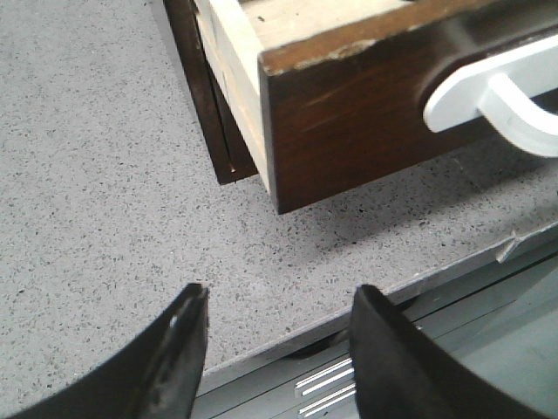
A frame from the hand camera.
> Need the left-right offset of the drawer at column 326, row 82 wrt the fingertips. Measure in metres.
0.014 m to the right, more or less.
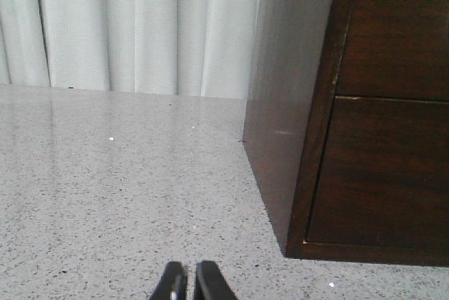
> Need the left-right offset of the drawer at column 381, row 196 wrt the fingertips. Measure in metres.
0.124 m to the right, more or less.
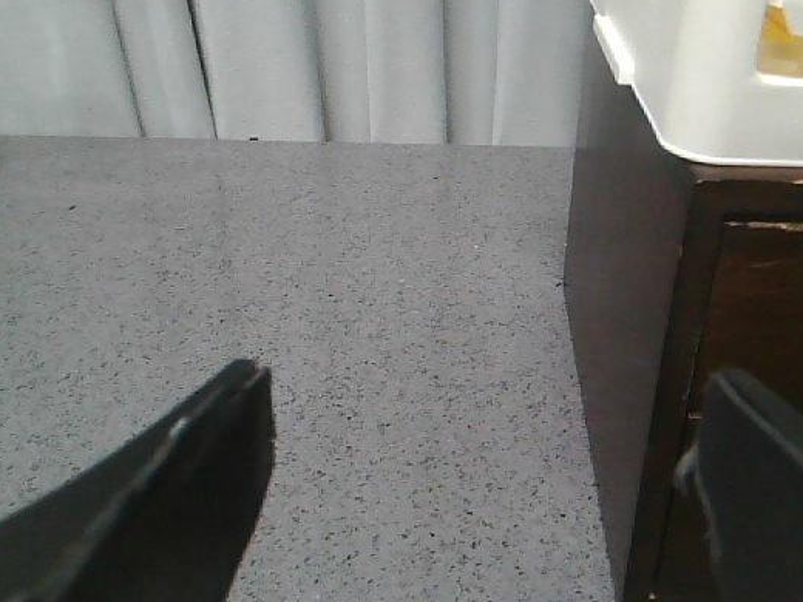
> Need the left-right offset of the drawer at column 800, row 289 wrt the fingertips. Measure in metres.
0.104 m to the right, more or less.
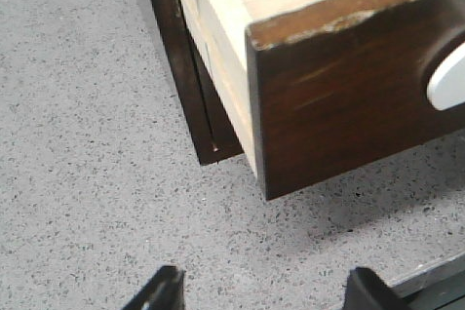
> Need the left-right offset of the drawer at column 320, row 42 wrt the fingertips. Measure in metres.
0.014 m to the right, more or less.
